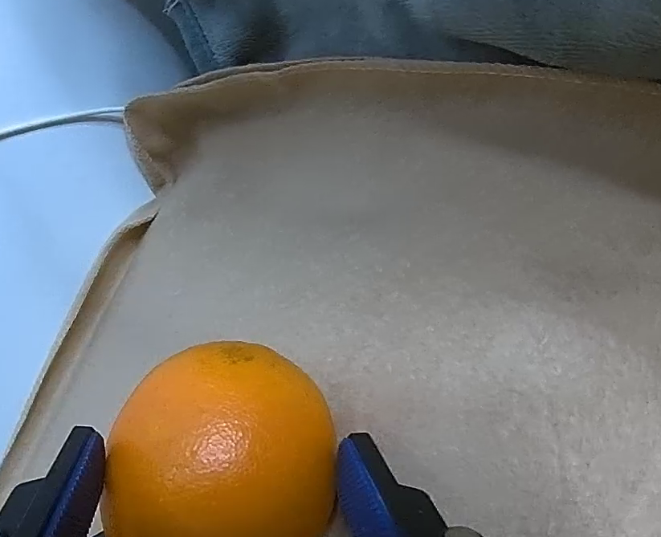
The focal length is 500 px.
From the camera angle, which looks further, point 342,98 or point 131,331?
point 131,331

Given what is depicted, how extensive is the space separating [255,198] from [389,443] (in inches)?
4.48

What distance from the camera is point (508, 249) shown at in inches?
5.21

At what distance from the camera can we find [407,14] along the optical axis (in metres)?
0.149

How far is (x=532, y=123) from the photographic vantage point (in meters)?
0.135

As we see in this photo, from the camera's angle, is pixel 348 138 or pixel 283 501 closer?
pixel 283 501

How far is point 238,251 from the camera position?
0.640 feet

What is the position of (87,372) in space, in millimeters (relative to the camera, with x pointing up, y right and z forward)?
(-51, -119, 221)

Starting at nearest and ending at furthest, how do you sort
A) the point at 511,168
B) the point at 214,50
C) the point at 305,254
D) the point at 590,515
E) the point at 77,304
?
the point at 590,515 < the point at 511,168 < the point at 305,254 < the point at 214,50 < the point at 77,304

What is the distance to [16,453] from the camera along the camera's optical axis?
8.64 inches

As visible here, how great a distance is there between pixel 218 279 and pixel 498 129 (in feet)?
0.393

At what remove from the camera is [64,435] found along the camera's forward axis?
208 millimetres

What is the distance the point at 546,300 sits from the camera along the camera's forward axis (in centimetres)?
12.1

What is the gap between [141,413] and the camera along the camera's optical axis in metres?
0.107

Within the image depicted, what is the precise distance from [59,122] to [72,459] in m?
0.178

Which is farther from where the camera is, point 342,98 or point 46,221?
point 46,221

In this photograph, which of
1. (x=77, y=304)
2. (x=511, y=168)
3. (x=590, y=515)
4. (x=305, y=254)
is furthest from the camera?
(x=77, y=304)

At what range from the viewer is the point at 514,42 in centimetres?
12.7

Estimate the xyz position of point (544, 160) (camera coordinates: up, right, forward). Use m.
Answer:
(0.031, 0.063, 0.132)

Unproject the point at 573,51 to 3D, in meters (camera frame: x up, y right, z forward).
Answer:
(0.059, 0.070, 0.115)

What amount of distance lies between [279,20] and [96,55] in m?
0.094

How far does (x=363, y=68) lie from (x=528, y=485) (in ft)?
0.454

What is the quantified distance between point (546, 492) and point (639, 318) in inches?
1.84
